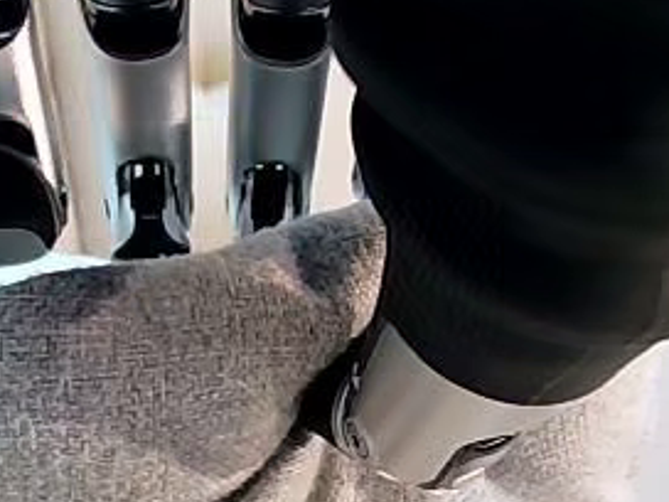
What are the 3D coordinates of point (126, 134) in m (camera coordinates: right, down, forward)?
(-0.041, -0.023, 0.150)

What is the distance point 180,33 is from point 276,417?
7.8 centimetres

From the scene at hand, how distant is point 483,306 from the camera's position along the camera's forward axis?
0.067m

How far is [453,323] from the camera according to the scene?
0.240 ft

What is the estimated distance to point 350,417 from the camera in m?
0.099

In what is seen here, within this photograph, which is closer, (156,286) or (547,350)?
(547,350)

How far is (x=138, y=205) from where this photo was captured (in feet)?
0.511

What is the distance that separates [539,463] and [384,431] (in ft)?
0.123

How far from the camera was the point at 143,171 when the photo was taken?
0.511 feet

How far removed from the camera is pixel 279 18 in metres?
0.125

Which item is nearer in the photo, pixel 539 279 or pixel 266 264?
pixel 539 279

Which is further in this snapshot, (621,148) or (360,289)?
(360,289)

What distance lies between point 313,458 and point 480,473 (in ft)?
0.081

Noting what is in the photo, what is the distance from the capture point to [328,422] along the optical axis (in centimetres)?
10.4

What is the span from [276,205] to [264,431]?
0.252 ft

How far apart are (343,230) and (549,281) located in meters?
0.047

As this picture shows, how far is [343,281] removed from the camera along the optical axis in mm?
102

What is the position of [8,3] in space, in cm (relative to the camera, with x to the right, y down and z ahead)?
(-5.5, -4.1, 12.9)

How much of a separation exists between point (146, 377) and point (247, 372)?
1.3 cm

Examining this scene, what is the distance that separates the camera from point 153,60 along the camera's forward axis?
0.139 meters

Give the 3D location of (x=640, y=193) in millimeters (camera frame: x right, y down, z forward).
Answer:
(19, -3, 53)
